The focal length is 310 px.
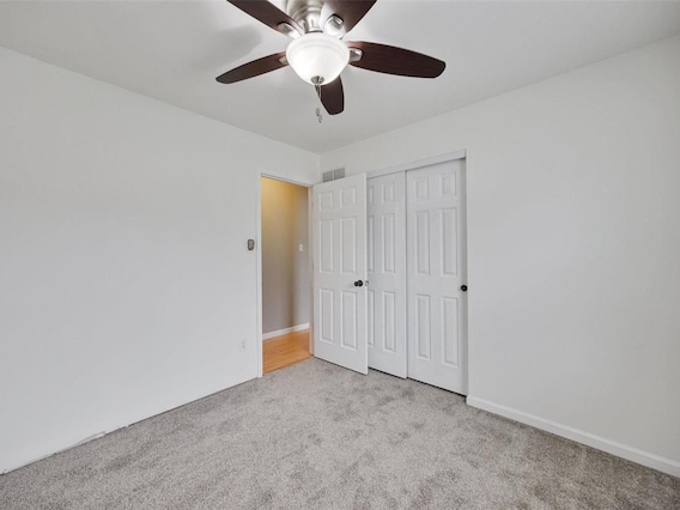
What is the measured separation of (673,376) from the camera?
1.82 metres

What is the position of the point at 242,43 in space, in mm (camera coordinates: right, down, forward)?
(-555, -1188, 1693)

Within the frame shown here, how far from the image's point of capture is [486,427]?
7.21ft

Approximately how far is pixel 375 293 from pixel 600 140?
82.1 inches

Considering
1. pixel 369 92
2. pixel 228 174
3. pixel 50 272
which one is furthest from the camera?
pixel 228 174

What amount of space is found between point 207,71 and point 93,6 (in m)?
0.63

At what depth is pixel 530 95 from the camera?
2.24m

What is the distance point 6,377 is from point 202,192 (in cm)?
171

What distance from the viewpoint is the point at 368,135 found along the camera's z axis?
10.1 ft

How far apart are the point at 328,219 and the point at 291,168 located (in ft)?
2.25

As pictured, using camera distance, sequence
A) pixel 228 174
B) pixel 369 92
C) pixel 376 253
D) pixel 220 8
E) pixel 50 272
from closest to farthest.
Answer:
pixel 220 8 → pixel 50 272 → pixel 369 92 → pixel 228 174 → pixel 376 253

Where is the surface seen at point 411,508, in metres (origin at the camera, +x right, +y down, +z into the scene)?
(0.33, 1.21, 1.49)

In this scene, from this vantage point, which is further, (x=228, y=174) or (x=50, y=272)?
(x=228, y=174)

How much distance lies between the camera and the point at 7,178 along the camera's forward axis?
166 cm

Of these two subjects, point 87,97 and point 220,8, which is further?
point 87,97

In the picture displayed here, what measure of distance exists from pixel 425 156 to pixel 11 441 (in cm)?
347

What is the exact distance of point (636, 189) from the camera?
191 centimetres

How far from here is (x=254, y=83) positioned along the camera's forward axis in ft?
6.80

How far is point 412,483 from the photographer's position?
1.66 m

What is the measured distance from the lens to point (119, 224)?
82.1 inches

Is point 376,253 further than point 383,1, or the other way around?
point 376,253

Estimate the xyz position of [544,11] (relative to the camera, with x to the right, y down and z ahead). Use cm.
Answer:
(100, -120, 157)

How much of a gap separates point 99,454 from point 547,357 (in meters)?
2.98
